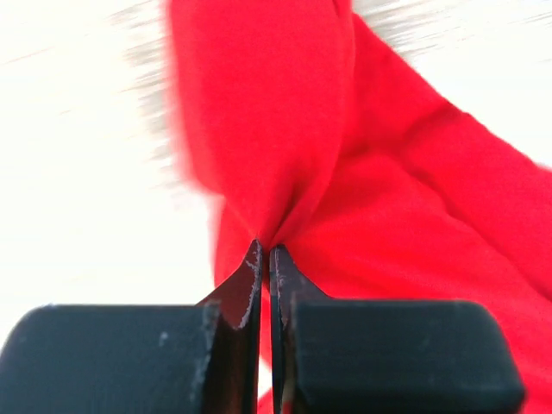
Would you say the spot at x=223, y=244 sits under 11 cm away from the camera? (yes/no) no
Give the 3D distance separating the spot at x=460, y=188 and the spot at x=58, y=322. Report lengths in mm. 211 mm
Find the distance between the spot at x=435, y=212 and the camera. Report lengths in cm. 20 cm
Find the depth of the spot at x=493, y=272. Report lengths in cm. 20 cm
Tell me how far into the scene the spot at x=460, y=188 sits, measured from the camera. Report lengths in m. 0.20 m
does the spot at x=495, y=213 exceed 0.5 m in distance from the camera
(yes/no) no
